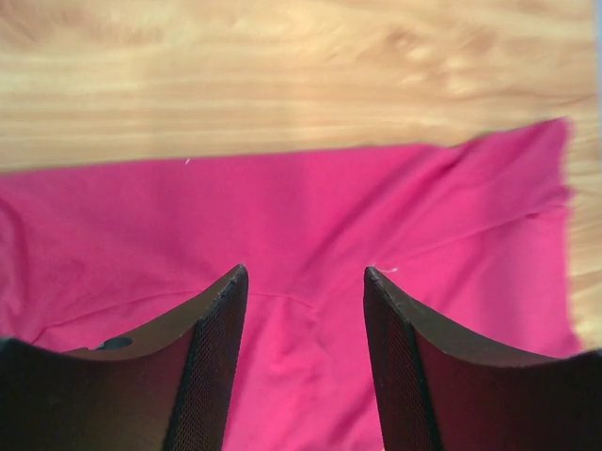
Tool tip moves 0.2m along its heading. Still short of the pink cloth at (109, 244) afterwards?
A) No
B) Yes
=> A
what's the side-to-side gap from the fingers to the pink cloth at (109, 244)
A) right by 0.133m
B) left by 0.133m
=> B
